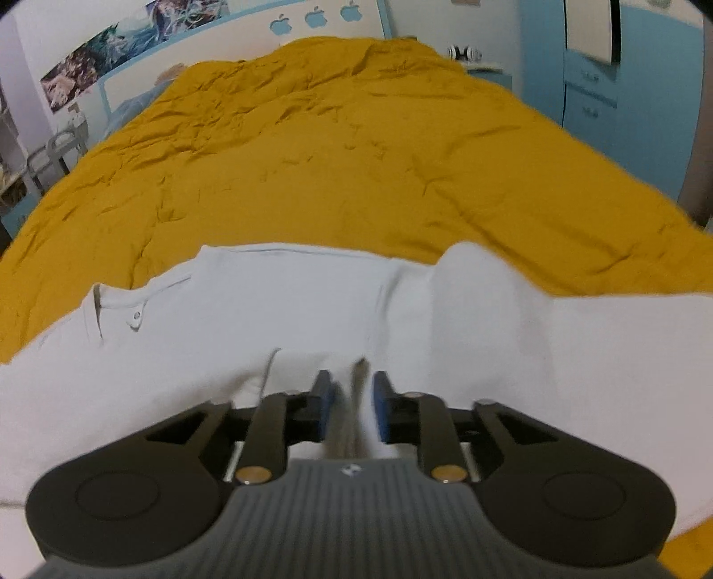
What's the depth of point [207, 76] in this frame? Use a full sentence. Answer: Seen from the camera, point [207, 76] lies at a depth of 97.3cm.
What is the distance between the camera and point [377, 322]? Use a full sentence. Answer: Relative to the camera, point [377, 322] sits at a depth of 20.2cm.
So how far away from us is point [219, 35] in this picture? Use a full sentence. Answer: Point [219, 35] sits 113.1cm from the camera.
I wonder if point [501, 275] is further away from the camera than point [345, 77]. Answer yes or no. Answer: no
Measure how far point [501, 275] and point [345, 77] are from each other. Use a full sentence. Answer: A string stretched from point [501, 275] to point [345, 77] would measure 102.7cm.
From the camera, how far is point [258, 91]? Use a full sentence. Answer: Measured from the camera, point [258, 91] is 90.5cm away.
